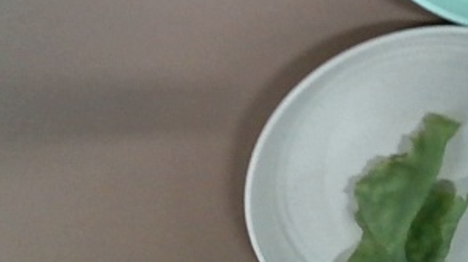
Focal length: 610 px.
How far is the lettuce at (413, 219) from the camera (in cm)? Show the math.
Real size ~ 5.6 cm
Endpoints: (353, 194), (452, 236)
Size in the image = sqrt((452 - 353)**2 + (236 - 194)**2) = 108 px
Depth = focal length * real size / size in the image = 610 * 5.6 / 108 = 31.6 cm
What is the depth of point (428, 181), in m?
0.309
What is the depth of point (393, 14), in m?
0.311
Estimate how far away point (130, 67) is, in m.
0.320
